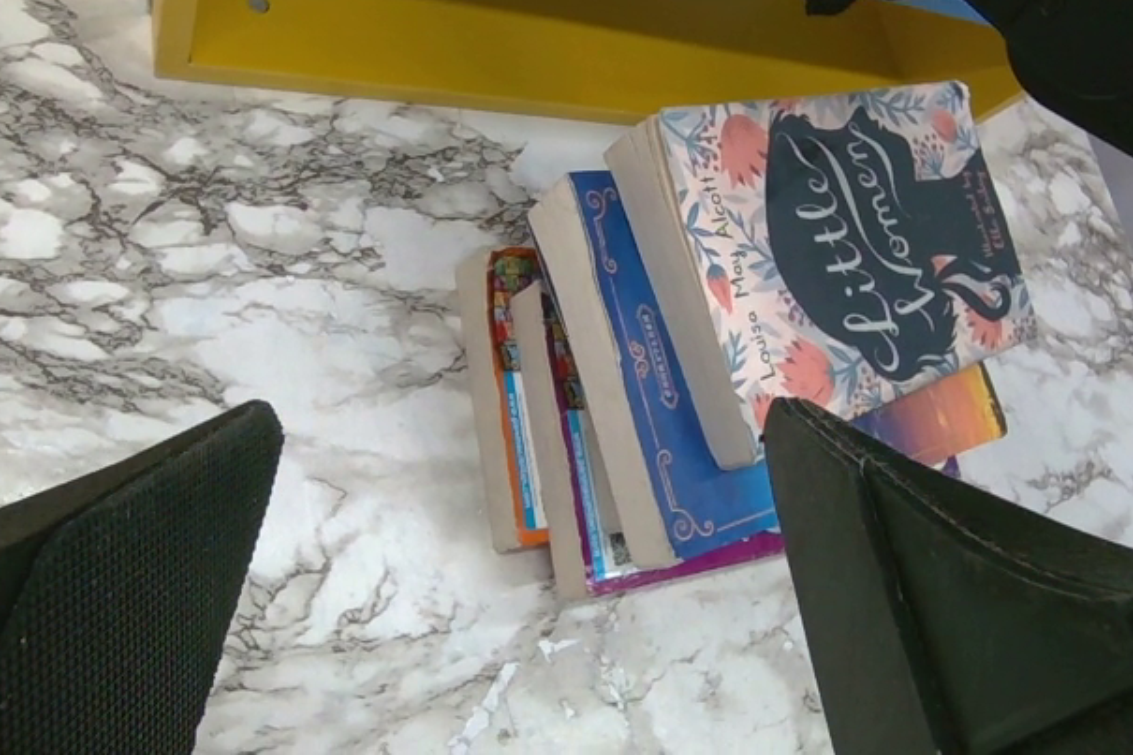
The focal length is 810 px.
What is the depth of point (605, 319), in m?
0.292
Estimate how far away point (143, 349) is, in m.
0.309
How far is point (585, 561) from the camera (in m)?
0.314
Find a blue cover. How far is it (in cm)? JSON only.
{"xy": [714, 503], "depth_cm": 29.2}
